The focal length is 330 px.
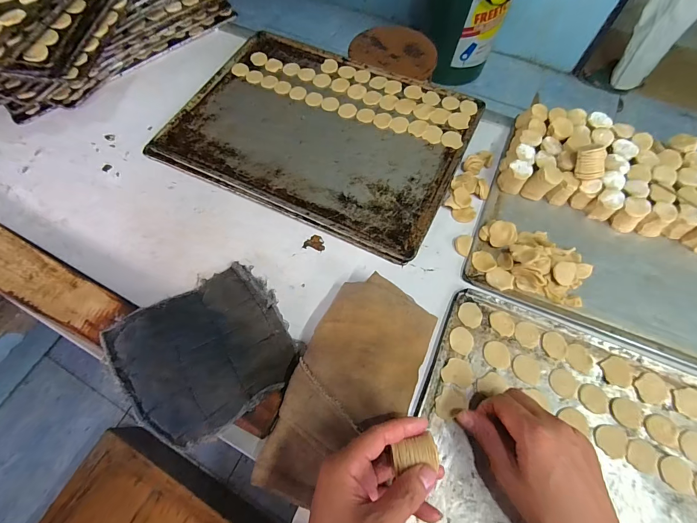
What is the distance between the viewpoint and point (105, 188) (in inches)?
19.61

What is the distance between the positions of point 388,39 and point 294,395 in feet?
3.842

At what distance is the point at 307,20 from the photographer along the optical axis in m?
2.036

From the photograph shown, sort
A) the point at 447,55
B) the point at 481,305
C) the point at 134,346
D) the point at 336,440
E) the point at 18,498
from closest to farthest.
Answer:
the point at 336,440, the point at 134,346, the point at 481,305, the point at 18,498, the point at 447,55

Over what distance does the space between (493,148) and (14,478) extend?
1.594 m

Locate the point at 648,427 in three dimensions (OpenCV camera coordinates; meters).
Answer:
(0.322, 0.179, 0.350)

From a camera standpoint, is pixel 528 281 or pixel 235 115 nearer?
pixel 528 281

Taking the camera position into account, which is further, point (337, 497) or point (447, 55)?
point (447, 55)

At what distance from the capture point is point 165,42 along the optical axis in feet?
2.127

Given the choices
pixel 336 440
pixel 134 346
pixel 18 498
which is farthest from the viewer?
pixel 18 498

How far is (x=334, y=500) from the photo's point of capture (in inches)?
9.70

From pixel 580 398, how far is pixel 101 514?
1.090 metres

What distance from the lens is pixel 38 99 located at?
53.4 centimetres

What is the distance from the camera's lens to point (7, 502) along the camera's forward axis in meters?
0.985

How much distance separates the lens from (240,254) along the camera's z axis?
0.449m

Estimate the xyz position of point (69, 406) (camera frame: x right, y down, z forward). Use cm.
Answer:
(-91.9, 47.9, 107.4)

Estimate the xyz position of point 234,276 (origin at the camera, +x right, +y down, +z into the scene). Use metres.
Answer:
(-0.149, 0.019, 0.427)

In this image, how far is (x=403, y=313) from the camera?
37.0 centimetres

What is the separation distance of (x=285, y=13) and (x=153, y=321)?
2282 mm

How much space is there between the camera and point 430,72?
103.6 centimetres

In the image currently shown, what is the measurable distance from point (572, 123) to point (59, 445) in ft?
5.215

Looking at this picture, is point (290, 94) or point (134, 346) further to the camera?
point (290, 94)

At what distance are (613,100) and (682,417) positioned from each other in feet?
6.470
